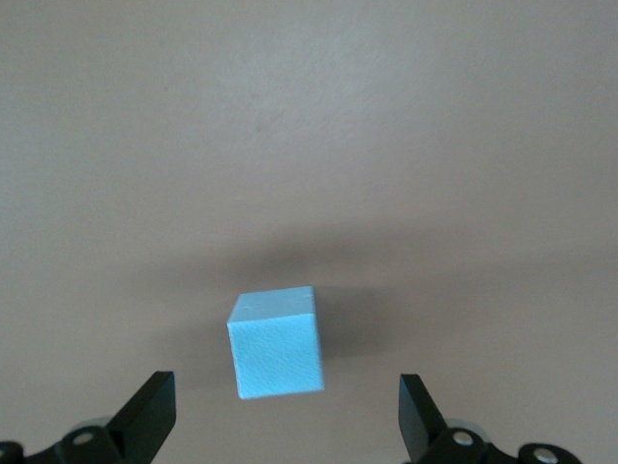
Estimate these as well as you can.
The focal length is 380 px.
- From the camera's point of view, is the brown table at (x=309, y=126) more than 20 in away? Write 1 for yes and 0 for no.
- 0
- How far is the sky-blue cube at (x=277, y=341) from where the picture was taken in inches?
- 8.2 in
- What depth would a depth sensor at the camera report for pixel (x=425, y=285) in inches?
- 11.7 in
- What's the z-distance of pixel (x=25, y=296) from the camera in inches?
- 11.5 in
